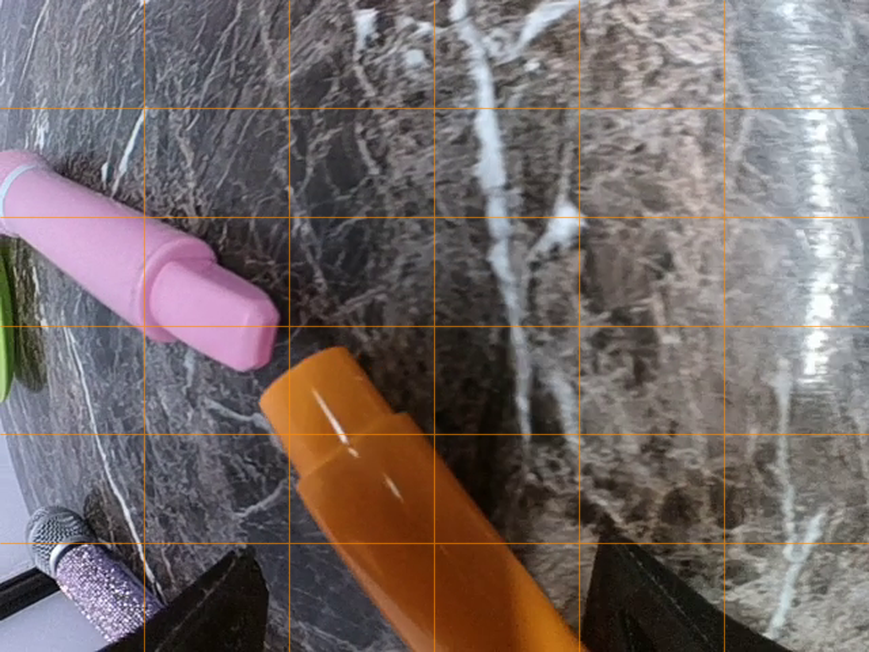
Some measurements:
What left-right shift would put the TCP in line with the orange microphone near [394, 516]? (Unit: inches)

0.3 to the left

